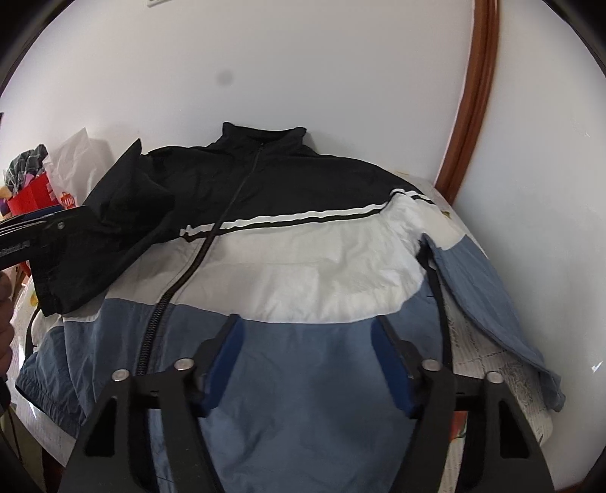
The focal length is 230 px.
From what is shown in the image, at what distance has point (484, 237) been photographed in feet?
1.47

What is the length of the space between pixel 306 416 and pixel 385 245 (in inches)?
9.93

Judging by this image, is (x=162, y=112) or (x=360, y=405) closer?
(x=360, y=405)

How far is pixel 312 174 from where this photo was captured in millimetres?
449

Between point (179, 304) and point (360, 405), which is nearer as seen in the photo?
point (360, 405)

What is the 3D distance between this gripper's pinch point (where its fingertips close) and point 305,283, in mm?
119

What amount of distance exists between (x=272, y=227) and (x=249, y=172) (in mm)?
183

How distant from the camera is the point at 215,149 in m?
0.47

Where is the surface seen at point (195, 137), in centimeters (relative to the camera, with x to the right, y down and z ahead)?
(-28.3, -30.6, 49.2)

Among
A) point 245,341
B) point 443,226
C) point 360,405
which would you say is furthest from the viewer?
point 443,226

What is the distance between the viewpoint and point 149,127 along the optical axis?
0.45 meters

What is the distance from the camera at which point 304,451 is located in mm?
131

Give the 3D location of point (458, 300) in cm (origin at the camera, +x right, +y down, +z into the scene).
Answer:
(17.9, 5.0, 23.3)

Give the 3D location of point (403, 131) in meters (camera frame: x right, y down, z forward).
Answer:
(0.241, -0.317, 0.493)

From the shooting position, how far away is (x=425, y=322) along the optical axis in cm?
22.3

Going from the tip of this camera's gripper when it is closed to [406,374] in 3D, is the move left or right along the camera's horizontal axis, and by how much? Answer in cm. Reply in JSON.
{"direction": "right", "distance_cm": 3.3}

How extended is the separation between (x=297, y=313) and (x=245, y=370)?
2.97 inches

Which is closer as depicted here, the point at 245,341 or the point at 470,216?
the point at 245,341

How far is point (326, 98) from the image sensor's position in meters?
0.45

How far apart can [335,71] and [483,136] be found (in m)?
0.39

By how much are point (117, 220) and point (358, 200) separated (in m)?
0.37

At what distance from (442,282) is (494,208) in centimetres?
31.7

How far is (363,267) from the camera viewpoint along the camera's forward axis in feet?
0.96

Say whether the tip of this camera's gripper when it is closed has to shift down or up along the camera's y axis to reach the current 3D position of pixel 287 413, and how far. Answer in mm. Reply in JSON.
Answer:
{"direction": "down", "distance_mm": 85}

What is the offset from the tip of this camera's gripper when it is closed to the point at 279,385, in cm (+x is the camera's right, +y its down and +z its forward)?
(-2.3, 6.7, 4.3)

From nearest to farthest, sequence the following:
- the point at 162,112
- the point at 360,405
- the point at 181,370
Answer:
the point at 181,370 < the point at 360,405 < the point at 162,112

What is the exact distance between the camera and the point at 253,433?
13.7 centimetres
